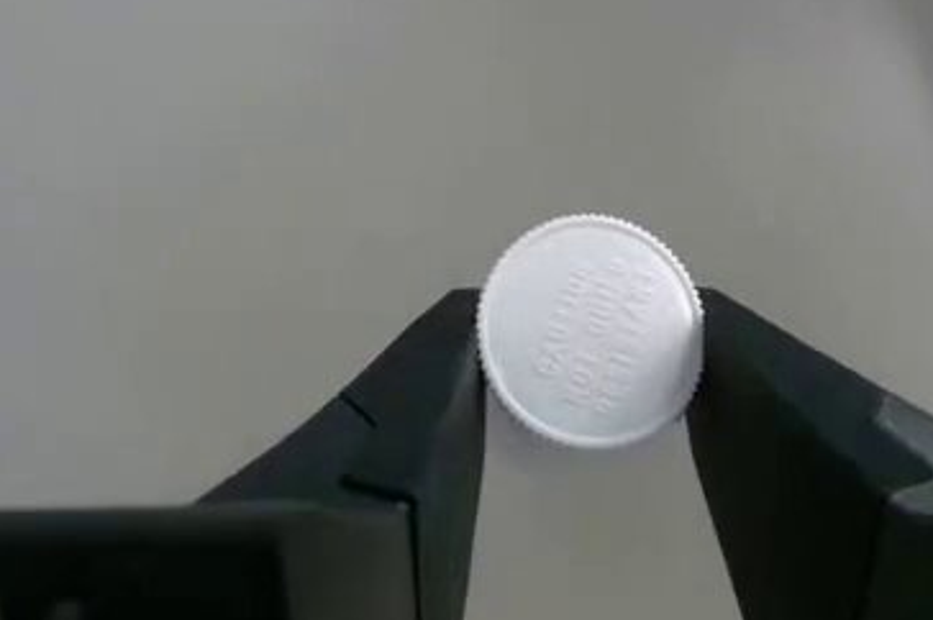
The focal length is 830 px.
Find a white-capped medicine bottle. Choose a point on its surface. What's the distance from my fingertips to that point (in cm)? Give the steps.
Where the fingertips would meet: at (603, 338), depth ≈ 10.9 cm
White-capped medicine bottle: at (590, 326), depth ≈ 9.4 cm
Ahead = object depth − fingertip depth = 9.4 − 10.9 = -1.5 cm
Right of the fingertips ≈ -0.3 cm
Down from the fingertips ≈ -0.4 cm
Total distance = √(ahead² + right² + down²) = √((-1.5)² + (-0.3)² + (-0.4)²) = 1.6 cm
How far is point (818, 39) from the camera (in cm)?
21.5
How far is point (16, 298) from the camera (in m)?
0.193
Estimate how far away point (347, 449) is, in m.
0.065
